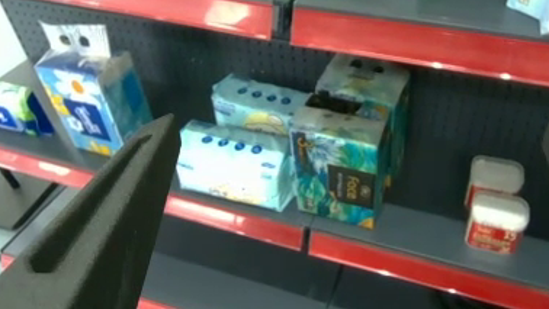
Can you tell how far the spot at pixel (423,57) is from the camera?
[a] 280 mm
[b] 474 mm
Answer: [b] 474 mm
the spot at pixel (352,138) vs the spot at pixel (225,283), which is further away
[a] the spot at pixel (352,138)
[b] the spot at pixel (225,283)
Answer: [b] the spot at pixel (225,283)
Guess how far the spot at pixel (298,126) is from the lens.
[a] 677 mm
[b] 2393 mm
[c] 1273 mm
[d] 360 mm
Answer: [a] 677 mm
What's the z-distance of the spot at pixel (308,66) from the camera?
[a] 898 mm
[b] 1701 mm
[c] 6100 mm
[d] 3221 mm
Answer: [a] 898 mm
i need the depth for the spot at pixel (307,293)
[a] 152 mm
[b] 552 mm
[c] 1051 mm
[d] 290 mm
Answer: [c] 1051 mm
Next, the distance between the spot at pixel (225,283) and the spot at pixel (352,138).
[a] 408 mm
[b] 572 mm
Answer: [b] 572 mm
